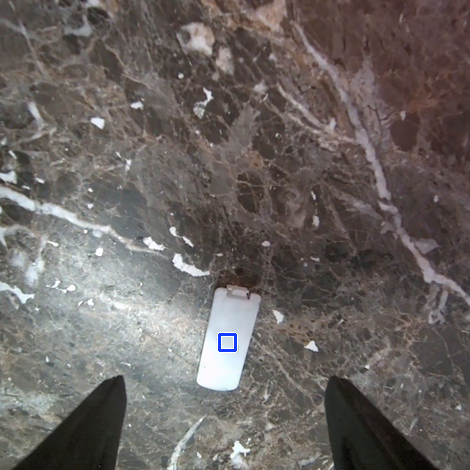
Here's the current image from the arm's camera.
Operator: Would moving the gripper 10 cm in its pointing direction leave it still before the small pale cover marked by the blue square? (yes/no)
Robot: No
